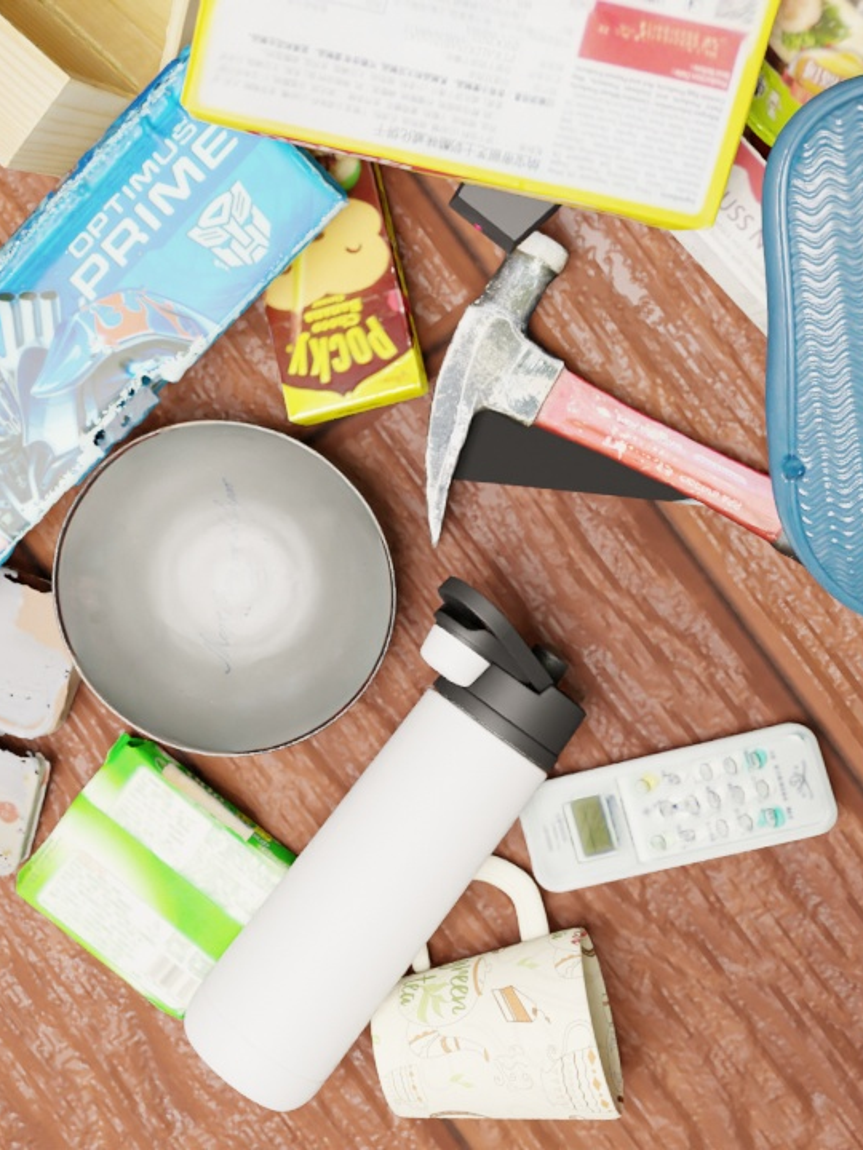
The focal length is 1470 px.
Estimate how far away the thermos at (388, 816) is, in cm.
63.7
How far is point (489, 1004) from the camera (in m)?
0.623
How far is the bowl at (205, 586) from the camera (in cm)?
66.0
